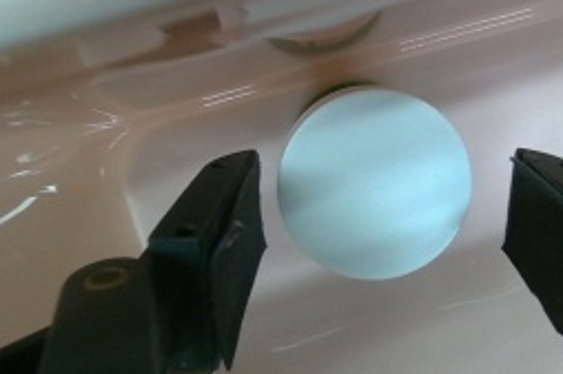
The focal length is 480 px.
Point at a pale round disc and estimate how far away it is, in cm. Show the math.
Pixel: (375, 182)
Edges: (286, 145), (462, 223)
Size in pixels = √((462 − 286)² + (223 − 145)²) = 193 px
Physical size ≈ 4.0 cm
Distance from the camera = focal length × physical size / size in pixels = 480 × 4.0 / 193 = 9.9 cm
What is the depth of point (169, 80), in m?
0.143
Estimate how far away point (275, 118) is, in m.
0.149
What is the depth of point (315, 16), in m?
0.140
